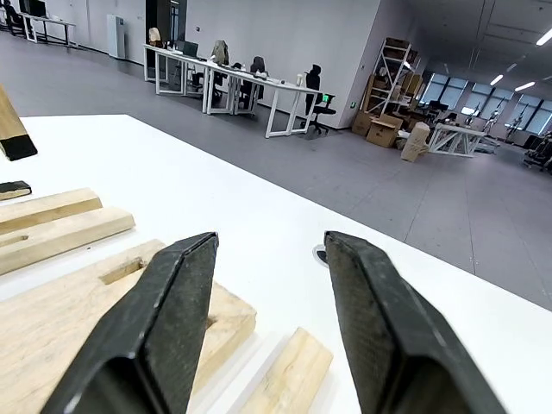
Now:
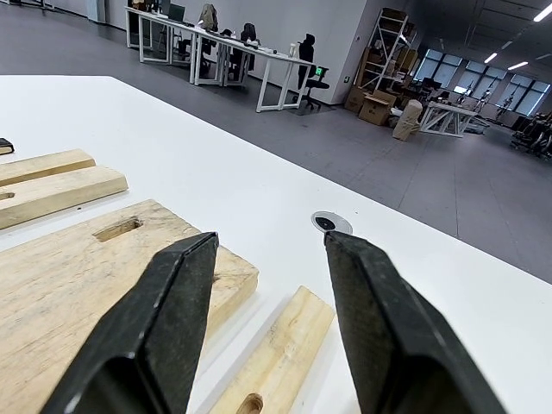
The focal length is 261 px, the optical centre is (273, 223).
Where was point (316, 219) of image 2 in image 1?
[318, 253]
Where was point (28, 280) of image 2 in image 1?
[35, 326]
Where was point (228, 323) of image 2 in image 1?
[225, 366]
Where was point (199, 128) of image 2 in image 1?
[207, 162]
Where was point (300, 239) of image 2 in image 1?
[301, 274]
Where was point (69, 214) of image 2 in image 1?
[79, 254]
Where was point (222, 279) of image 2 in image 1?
[219, 321]
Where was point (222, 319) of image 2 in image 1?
[217, 363]
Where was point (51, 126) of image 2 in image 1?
[68, 165]
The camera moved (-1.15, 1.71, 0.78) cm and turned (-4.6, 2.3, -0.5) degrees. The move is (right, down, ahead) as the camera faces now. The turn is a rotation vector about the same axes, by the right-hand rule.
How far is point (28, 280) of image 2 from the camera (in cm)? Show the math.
In image 1: (35, 326)
Lens distortion: small
Without the rotation = (35, 326) rotated by (4.6, -2.3, 0.5) degrees = (21, 304)
Parallax in y = 304 - 280 = 24 px
Pixels from centre = 304 - 223 = 81 px
Depth = (focal length * move down - pixels from centre * move ahead) / parallax = (261 * 1.71 - 81 * 0.78) / 24 = (446.31 - 63.18) / 24 = 383.13 / 24 = 16.0 cm
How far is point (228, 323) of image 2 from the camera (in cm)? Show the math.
In image 1: (225, 366)
Lens distortion: small
Without the rotation = (225, 366) rotated by (4.6, -2.3, 0.5) degrees = (215, 340)
Parallax in y = 340 - 323 = 17 px
Pixels from centre = 340 - 223 = 117 px
Depth = (focal length * move down - pixels from centre * move ahead) / parallax = (261 * 1.71 - 117 * 0.78) / 17 = (446.31 - 91.26) / 17 = 355.05 / 17 = 20.9 cm
